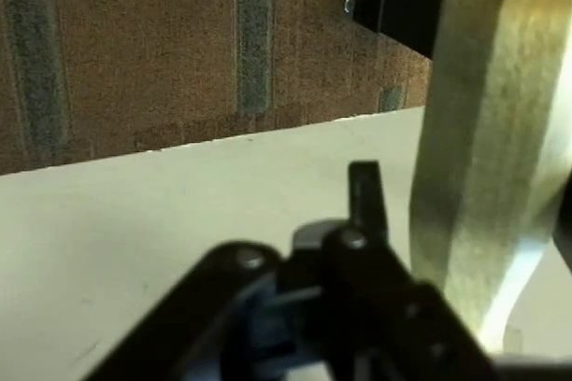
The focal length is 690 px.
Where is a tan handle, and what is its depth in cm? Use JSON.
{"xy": [528, 7], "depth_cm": 13.3}
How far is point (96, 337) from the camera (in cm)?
27.0
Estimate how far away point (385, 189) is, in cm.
40.1
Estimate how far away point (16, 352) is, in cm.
25.8
